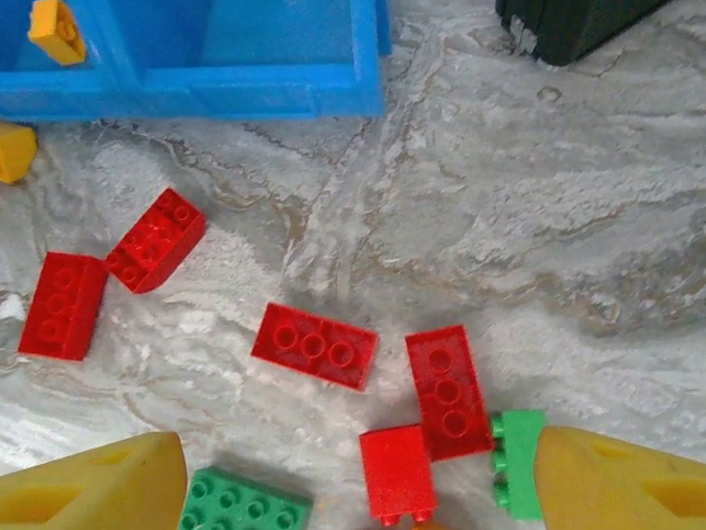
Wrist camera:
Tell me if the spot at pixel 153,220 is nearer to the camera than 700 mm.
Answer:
Yes.
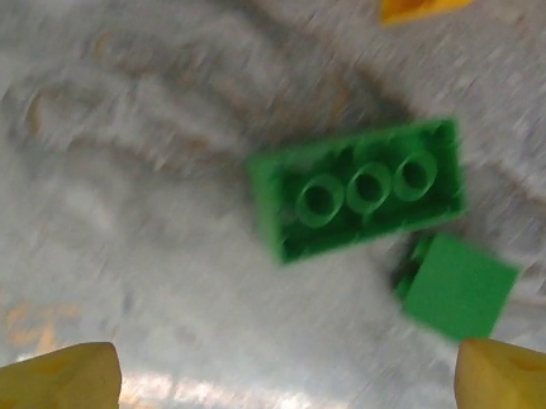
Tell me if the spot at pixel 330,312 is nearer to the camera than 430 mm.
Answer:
Yes.
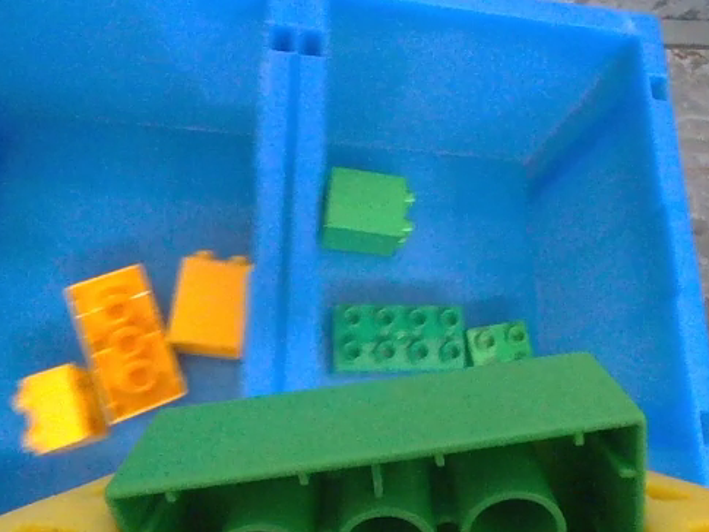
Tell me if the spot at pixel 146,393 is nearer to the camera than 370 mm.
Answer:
Yes.
